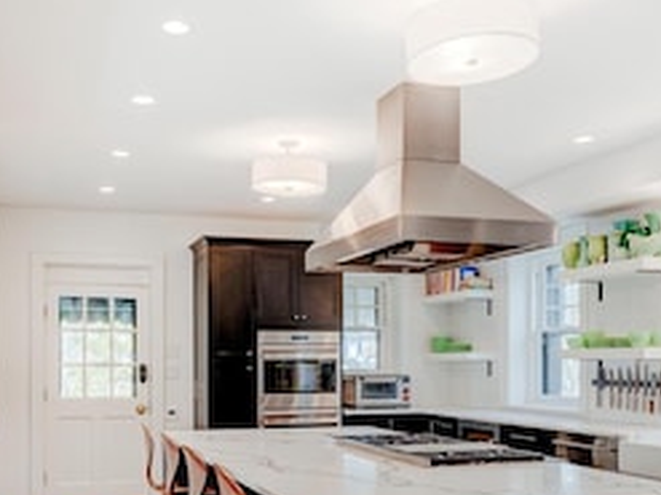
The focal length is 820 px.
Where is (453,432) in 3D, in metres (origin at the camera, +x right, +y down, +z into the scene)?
(1.00, 1.52, 6.60)

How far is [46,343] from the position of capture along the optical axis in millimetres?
6895

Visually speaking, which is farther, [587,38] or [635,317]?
[635,317]

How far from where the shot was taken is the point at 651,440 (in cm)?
461

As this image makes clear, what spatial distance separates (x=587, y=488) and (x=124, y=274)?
5.33 meters

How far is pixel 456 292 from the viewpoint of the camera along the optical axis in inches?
284

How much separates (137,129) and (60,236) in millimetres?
2615

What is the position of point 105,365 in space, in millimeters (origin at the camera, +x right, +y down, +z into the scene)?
(-1988, 1053, 7080)

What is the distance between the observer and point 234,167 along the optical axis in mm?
5771

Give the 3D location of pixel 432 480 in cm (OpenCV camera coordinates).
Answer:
(36, 82, 282)

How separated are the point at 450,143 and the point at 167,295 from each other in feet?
13.8

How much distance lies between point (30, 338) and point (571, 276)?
437 centimetres

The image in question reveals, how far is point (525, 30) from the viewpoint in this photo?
107 inches

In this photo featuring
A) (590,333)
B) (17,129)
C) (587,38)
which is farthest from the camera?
(590,333)

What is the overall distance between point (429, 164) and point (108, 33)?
4.73ft

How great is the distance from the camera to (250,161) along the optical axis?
18.5ft

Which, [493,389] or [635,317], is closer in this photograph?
[635,317]

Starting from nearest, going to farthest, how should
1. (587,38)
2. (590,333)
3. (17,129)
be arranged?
(587,38) → (17,129) → (590,333)

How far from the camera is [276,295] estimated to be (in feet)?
22.9

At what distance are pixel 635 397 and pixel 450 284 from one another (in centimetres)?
217

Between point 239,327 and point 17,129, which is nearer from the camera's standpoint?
point 17,129

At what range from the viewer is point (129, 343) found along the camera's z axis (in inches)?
283

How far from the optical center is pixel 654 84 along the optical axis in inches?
165
